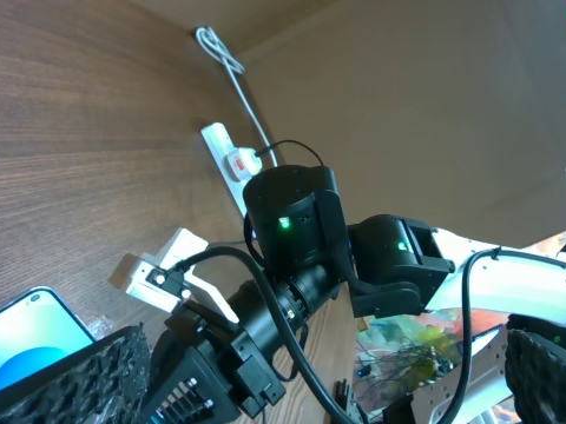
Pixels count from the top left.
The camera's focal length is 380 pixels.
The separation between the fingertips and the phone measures 25.3 cm.
